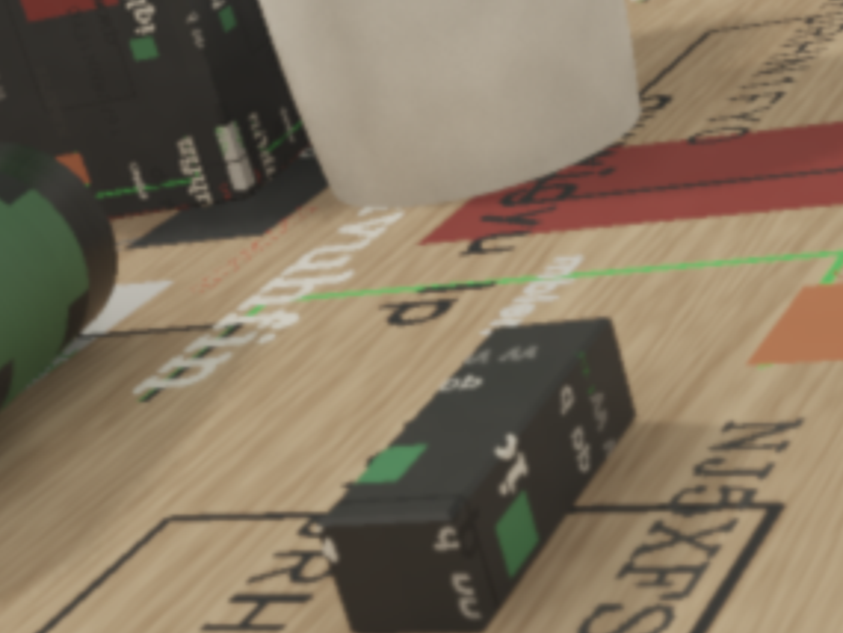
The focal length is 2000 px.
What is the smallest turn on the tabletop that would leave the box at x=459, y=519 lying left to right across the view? Approximately 65 degrees
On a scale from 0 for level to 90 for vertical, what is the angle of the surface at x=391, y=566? Approximately 90 degrees
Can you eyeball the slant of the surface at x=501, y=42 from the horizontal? Approximately 87 degrees
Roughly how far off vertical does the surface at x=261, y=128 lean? Approximately 0 degrees
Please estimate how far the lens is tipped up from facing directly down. Approximately 71 degrees
